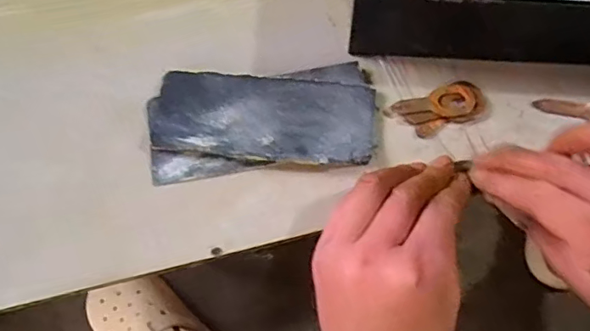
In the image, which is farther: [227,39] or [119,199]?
[227,39]

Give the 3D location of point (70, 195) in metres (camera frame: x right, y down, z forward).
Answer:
(-0.135, 0.018, 0.326)

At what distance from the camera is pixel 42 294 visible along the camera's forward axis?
0.313 metres

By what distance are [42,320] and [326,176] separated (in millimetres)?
580

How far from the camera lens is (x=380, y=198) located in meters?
0.284

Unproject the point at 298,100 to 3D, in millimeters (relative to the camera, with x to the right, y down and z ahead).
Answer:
(2, -41, 342)

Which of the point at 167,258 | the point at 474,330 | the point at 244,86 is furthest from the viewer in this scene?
the point at 474,330

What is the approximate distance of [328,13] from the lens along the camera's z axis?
0.366m

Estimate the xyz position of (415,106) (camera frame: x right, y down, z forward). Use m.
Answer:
(0.075, -0.037, 0.339)

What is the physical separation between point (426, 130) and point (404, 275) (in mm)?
113

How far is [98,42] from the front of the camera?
1.176 ft

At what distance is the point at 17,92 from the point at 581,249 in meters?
0.337

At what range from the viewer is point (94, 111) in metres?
0.341

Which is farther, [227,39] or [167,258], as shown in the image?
[227,39]

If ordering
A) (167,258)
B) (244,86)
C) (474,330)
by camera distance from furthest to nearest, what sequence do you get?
(474,330)
(244,86)
(167,258)

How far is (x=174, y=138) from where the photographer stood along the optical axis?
0.330 metres

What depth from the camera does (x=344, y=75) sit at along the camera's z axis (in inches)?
13.66

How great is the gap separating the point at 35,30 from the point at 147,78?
0.275ft

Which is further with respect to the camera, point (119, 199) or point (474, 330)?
point (474, 330)

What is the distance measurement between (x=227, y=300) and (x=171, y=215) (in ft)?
1.522

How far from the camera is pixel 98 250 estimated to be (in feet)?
1.041

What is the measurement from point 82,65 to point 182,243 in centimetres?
13.6

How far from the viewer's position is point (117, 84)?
13.69 inches
